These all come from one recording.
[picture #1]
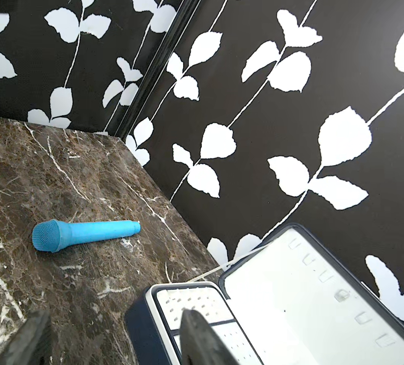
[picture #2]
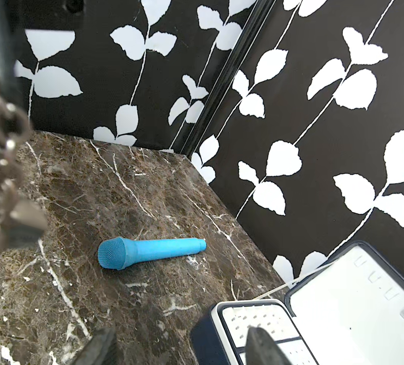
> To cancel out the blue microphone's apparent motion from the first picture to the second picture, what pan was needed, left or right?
Right.
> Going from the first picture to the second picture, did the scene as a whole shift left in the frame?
No.
